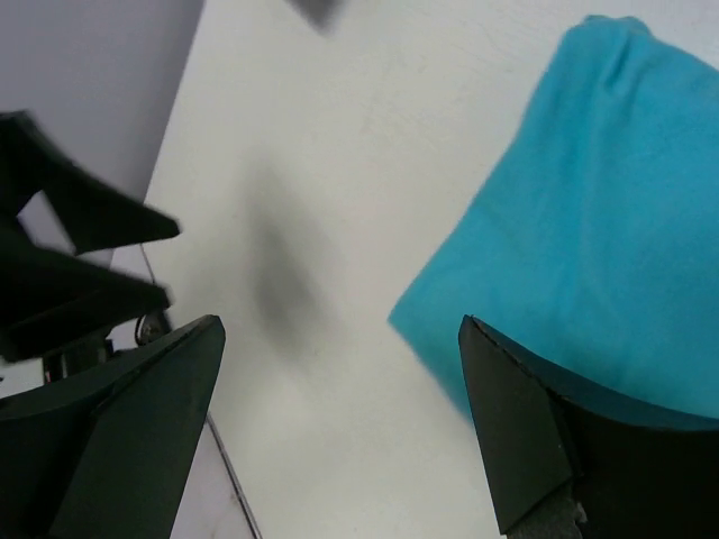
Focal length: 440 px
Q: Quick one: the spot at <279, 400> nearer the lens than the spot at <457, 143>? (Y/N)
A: N
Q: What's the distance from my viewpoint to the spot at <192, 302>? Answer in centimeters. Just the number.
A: 56.9
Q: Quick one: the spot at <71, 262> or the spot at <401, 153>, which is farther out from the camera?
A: spot at <401, 153>
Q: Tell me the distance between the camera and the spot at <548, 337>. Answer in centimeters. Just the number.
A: 21.6
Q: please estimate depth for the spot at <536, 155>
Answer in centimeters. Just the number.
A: 22.8
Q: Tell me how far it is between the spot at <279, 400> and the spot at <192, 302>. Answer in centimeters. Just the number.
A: 21.6
